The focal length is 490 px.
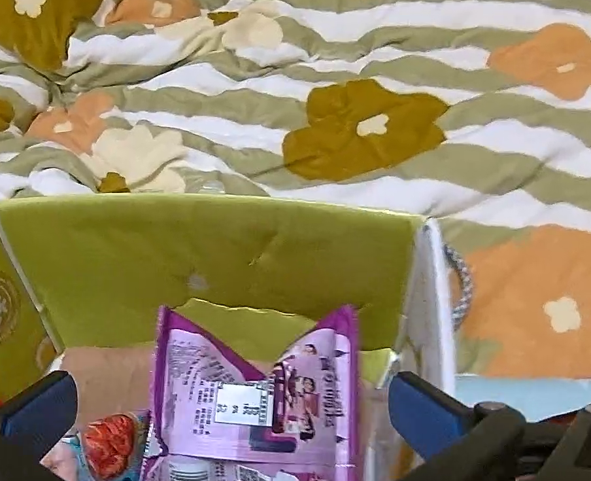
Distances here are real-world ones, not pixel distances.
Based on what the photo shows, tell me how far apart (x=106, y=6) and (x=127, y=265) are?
900 millimetres

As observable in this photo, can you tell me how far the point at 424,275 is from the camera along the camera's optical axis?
0.208 metres

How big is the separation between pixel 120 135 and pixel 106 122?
0.071 m

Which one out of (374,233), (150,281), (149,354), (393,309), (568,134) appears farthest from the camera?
(568,134)

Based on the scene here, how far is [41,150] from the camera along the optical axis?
713 millimetres

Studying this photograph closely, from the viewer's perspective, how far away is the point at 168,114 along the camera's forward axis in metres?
0.794

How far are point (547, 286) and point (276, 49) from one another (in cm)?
62.4

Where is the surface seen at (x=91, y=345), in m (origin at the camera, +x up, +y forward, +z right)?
(-0.073, 0.312, -0.141)

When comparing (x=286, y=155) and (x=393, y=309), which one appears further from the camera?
(x=286, y=155)

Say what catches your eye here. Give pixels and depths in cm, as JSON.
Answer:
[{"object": "purple snack packet", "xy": [255, 415], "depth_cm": 20.0}, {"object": "green-lined box", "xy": [155, 250], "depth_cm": 25.7}]

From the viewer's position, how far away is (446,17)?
85.0cm

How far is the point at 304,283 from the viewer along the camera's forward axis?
256 millimetres

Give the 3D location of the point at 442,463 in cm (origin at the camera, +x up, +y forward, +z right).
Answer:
(-3.6, 7.1, 2.5)

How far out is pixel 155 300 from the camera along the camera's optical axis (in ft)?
0.930

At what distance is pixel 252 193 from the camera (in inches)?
25.55

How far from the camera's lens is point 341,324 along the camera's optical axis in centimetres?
24.2

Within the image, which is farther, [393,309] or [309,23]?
[309,23]

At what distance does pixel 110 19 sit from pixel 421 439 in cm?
105.7
